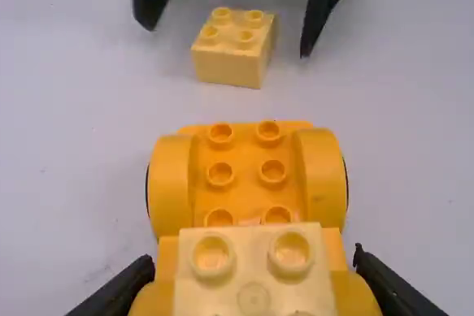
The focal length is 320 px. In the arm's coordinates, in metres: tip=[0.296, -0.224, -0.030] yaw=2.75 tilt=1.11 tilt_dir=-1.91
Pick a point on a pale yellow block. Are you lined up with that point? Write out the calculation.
Pale yellow block: pixel (255, 284)
Going straight down, the gripper lands at: (256, 271)
Error right in the picture ≈ 0.003 m
Error up in the picture ≈ -0.012 m
Picture right, in the arm's axes = (cos(yaw), sin(yaw)) = (cos(2.75), sin(2.75)) = (-0.924, 0.382)
Picture up, in the arm's axes = (-sin(yaw), cos(yaw)) = (-0.382, -0.924)
Move = error right × picture right + error up × picture up = 0.003 × (-0.924, 0.382) + (-0.012) × (-0.382, -0.924) = (0.002, 0.012) m
Goal = tip + move = (0.296, -0.224) + (0.002, 0.012) = (0.298, -0.212) m
Distance to move = √(0.002² + 0.012²) = 0.012 m
Lined up (within 0.02 m)? 0.012 < 0.02, so yes
